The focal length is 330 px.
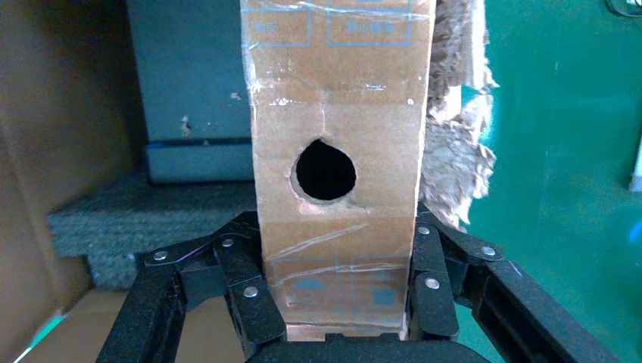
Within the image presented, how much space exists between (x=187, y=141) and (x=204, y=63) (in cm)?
8.2

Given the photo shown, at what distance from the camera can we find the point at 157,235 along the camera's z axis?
0.30 metres

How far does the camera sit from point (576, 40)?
358mm

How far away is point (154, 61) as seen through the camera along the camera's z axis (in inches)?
12.54

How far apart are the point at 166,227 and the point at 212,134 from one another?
0.350 ft

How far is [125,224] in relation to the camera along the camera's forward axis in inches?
11.64

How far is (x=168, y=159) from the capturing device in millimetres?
343

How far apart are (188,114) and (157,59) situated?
58mm

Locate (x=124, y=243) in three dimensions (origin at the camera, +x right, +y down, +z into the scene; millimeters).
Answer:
(-183, 54, 302)

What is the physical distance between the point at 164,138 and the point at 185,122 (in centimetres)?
2.9

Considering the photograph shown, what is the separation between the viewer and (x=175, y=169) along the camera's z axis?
34.7cm

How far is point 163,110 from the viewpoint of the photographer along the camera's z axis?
1.100 ft

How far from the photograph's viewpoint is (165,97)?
1.083 ft

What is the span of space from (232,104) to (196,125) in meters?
0.04

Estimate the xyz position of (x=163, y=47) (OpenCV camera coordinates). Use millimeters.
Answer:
(-153, -132, 314)

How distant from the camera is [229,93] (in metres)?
0.33

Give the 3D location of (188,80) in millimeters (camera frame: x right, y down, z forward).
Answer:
(-134, -104, 325)
